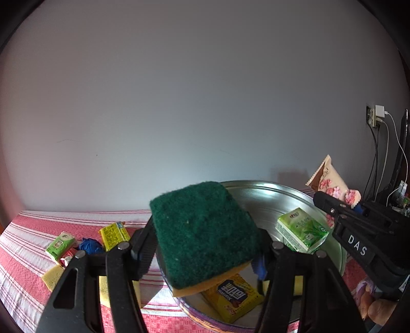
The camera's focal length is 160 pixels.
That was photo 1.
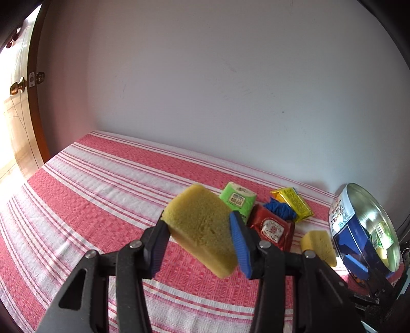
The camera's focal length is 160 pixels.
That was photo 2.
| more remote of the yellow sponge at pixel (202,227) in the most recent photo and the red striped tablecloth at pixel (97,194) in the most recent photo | red striped tablecloth |
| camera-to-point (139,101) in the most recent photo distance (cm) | 35 |
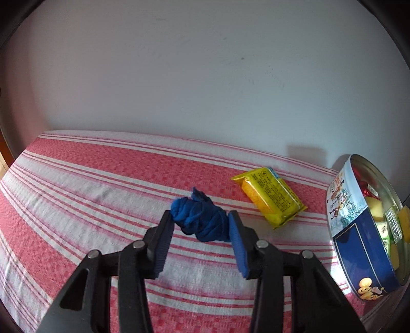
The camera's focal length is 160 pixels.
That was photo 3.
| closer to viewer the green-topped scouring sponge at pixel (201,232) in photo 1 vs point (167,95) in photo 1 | green-topped scouring sponge at pixel (201,232) in photo 1 |
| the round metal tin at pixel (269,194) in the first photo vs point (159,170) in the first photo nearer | round metal tin at pixel (269,194) in the first photo |
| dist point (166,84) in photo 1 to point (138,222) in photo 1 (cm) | 29 |
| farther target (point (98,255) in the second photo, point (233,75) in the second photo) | point (233,75) in the second photo |
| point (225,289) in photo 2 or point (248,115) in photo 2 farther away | point (248,115) in photo 2 |
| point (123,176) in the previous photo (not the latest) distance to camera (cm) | 27 |
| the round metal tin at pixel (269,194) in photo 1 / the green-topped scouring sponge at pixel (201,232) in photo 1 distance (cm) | 25 |
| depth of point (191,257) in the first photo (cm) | 8 |
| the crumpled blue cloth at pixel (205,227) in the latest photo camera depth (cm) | 11 |
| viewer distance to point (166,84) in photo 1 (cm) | 26 |
